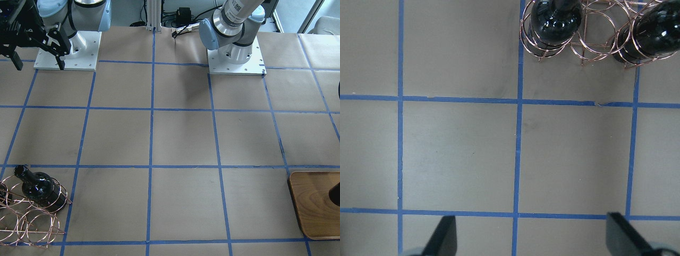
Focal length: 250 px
To grab the basket located at <589, 31>, do I steer left or right?
Answer: right
How far ahead of the fingertips, along the approach axis, is the basket located at <589, 31> in inches? A rough figure will do.
Answer: roughly 14 in
